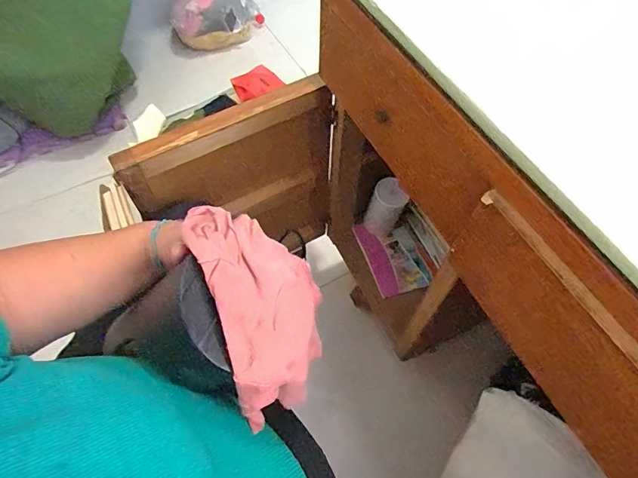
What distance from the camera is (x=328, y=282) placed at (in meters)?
1.039

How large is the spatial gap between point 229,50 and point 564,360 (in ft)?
4.558

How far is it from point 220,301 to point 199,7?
1402 millimetres

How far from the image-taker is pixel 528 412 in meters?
0.513

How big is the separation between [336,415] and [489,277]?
41.7cm

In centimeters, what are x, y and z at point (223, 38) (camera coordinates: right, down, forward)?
(-33.0, -69.0, 145.3)

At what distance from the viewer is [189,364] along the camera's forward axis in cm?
37.0

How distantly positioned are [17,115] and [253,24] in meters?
0.819

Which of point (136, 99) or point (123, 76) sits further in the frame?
point (136, 99)

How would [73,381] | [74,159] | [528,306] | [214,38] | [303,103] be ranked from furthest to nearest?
[214,38] > [74,159] > [528,306] > [303,103] > [73,381]

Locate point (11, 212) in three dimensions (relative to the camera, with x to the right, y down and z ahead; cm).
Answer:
(-85.5, -7.5, 117.5)

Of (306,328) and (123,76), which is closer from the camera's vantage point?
(306,328)

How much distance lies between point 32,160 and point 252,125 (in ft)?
3.082

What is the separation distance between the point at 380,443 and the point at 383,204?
47.0cm

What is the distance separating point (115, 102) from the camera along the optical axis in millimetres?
1274

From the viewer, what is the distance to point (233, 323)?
0.308 metres

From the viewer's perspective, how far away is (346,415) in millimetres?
856

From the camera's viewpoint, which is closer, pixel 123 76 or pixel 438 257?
pixel 438 257

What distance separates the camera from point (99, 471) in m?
0.350

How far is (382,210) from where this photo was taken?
2.835 feet

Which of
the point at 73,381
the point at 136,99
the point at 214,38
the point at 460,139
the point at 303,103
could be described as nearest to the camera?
the point at 73,381

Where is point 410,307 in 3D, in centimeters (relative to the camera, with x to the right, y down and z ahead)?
(19.4, 14.7, 89.5)

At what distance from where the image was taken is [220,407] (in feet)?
1.229
